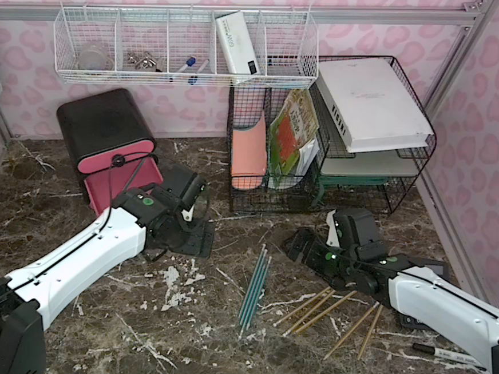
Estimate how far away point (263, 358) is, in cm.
84.3
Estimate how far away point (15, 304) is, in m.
0.459
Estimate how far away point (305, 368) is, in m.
0.830
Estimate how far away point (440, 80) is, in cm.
110.2
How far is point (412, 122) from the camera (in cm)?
91.3
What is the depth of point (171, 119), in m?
1.238
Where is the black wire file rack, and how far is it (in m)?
(278, 145), 1.110 m
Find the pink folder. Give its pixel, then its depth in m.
(249, 147), 1.196 m
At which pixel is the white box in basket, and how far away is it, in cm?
(239, 50), 93.5 cm
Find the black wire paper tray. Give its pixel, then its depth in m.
(398, 168), 0.923 m
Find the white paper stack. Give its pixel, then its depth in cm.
(376, 110), 93.7 cm
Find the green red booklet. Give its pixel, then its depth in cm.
(295, 133), 103.4 cm
